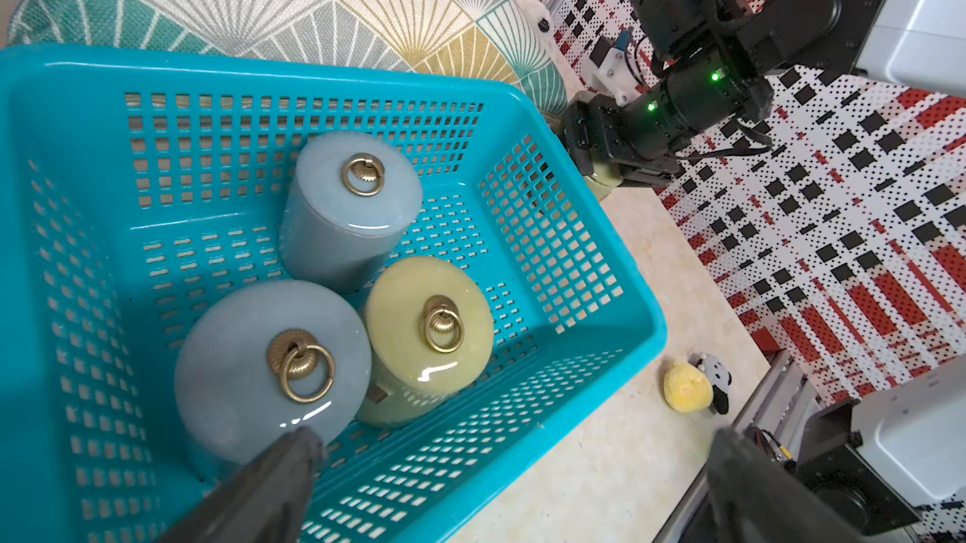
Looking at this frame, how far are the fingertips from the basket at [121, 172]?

Approximately 27.1 centimetres.

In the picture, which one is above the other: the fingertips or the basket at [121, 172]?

The basket at [121, 172].

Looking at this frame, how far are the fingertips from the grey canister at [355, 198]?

Approximately 19.1 centimetres.

